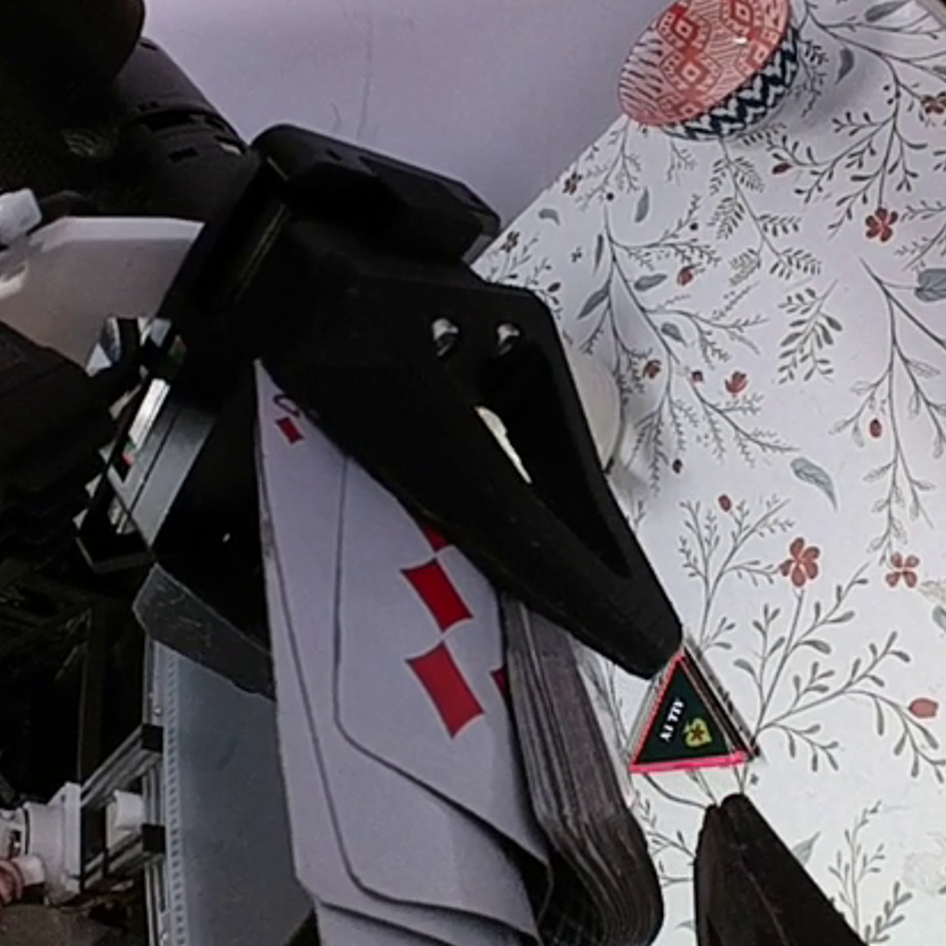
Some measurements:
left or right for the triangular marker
Right
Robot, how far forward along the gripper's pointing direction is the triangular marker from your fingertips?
About 17.1 centimeters
